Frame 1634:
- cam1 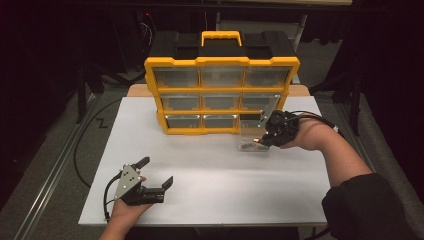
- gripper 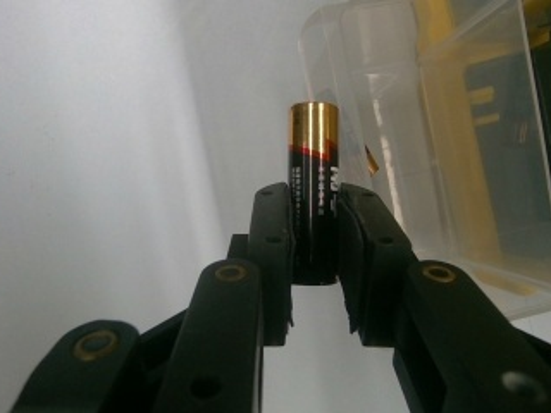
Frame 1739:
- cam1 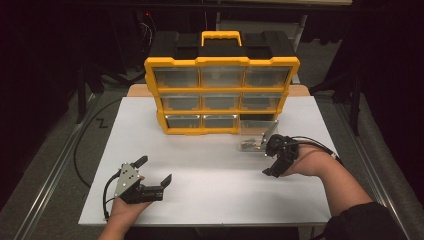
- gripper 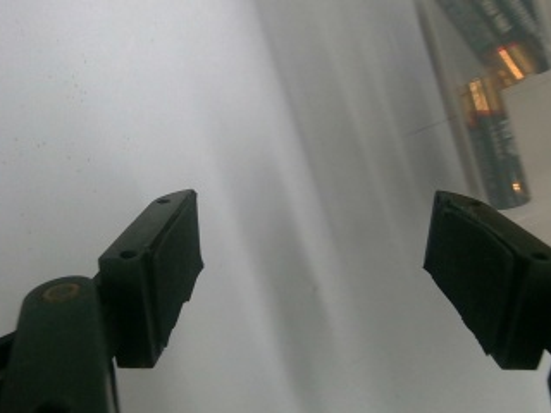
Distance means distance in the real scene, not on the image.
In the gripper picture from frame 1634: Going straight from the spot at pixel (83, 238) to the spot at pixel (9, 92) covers 8.8 centimeters.
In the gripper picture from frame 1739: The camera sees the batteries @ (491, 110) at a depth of 13.4 centimeters.
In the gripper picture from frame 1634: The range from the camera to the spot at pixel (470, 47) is 19.5 centimeters.
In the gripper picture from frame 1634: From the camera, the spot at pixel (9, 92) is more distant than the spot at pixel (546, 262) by 3.1 centimeters.
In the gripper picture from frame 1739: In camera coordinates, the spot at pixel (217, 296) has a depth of 17.0 centimeters.
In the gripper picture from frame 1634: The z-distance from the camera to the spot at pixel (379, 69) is 22.9 centimeters.
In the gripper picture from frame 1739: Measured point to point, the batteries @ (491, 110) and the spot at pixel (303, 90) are 7.5 centimeters apart.
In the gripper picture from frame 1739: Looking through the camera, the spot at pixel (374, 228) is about 17.2 centimeters away.
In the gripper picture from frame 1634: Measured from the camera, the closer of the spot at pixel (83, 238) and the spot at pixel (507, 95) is the spot at pixel (507, 95).
